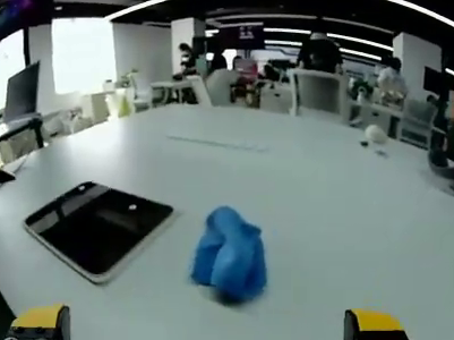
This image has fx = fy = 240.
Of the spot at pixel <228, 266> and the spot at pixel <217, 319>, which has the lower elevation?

the spot at pixel <217, 319>

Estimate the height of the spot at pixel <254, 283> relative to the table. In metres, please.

about 0.015 meters

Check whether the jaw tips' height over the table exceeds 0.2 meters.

no

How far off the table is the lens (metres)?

about 0.196 meters

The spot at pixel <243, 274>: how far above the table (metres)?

about 0.028 meters

